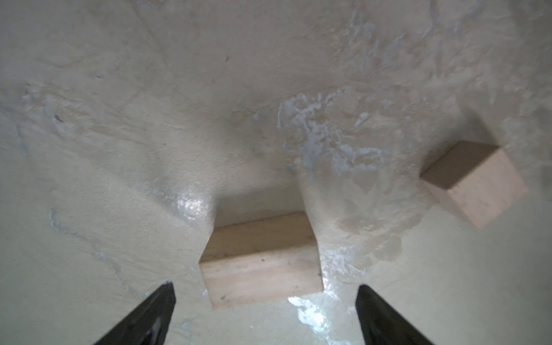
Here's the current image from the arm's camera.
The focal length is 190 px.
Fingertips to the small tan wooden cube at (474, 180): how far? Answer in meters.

The gap is 0.112 meters.

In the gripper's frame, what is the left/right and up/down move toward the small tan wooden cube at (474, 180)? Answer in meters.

Move the gripper 0.103 meters to the right and 0.040 meters up.

